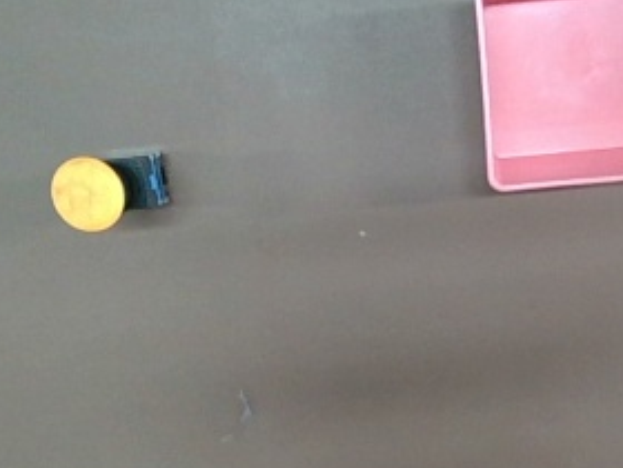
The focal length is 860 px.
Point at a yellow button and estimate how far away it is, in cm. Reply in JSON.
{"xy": [87, 192], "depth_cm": 44.7}
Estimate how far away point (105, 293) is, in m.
0.545
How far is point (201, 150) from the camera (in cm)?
51.9
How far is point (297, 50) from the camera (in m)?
0.503
